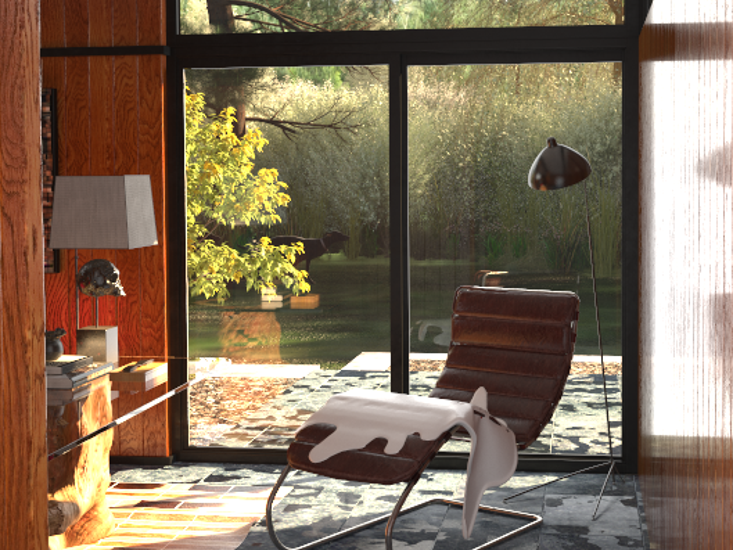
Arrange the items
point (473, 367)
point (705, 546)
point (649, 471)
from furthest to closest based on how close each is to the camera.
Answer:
point (473, 367), point (649, 471), point (705, 546)

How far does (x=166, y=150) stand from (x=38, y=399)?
389 cm

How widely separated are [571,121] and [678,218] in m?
2.53

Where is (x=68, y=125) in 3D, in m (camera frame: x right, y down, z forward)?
(-1.41, -0.71, 5.84)

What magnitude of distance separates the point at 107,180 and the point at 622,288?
236cm

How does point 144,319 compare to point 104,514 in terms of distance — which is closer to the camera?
point 104,514

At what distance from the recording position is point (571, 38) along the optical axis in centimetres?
544

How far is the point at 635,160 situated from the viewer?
545 centimetres

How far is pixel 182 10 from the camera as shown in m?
5.78

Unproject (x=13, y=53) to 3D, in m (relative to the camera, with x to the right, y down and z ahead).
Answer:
(-0.55, -0.35, 1.93)

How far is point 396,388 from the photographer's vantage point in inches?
226

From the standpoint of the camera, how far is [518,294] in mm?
5073

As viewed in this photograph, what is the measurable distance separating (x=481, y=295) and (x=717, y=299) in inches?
119

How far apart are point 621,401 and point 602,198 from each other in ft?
3.05

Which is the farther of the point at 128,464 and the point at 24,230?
the point at 128,464

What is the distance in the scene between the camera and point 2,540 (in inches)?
75.6

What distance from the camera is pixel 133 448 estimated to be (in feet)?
19.4

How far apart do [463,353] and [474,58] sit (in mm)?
1392

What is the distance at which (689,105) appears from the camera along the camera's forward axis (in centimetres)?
273

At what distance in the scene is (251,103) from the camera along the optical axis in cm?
575

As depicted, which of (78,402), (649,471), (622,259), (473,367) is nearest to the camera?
(78,402)

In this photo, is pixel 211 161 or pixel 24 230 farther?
pixel 211 161

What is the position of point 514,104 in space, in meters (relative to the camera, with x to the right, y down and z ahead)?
(0.68, -0.78, 5.58)
